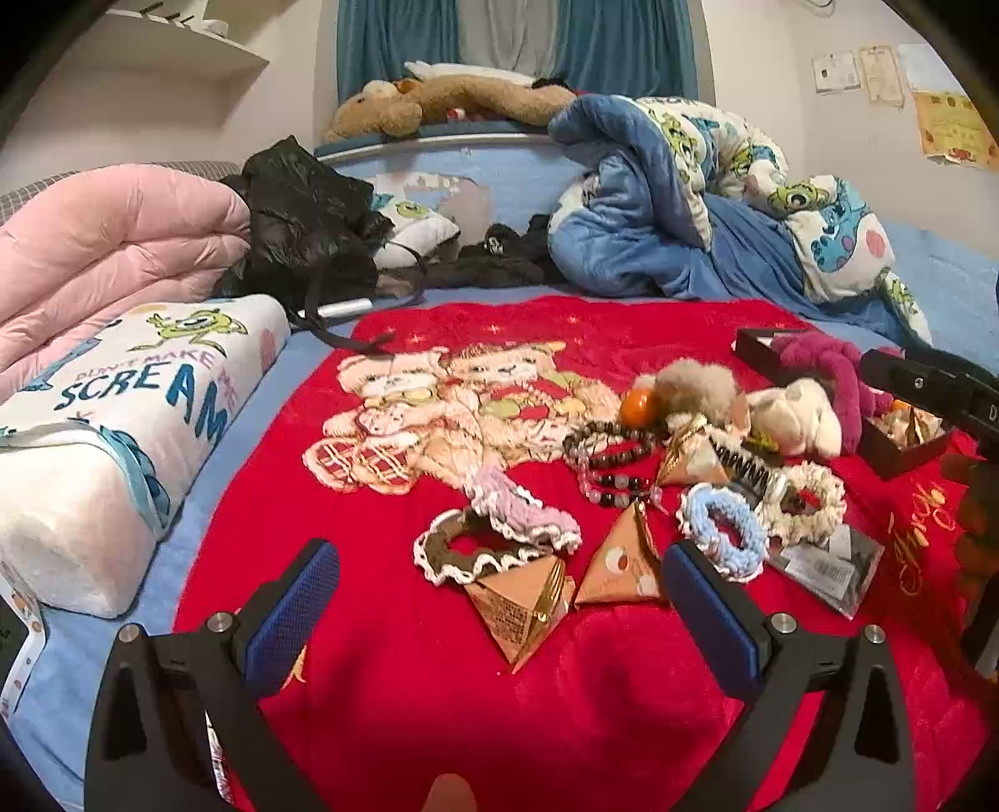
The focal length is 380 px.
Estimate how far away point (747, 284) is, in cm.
74.6
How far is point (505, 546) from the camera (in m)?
0.20
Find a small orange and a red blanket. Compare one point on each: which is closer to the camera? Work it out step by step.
Small orange: at (640, 407), depth ≈ 30.4 cm
Red blanket: at (400, 692), depth ≈ 13.1 cm
Comparison: 13.1 < 30.4
Closer: red blanket
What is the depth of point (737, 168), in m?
0.84
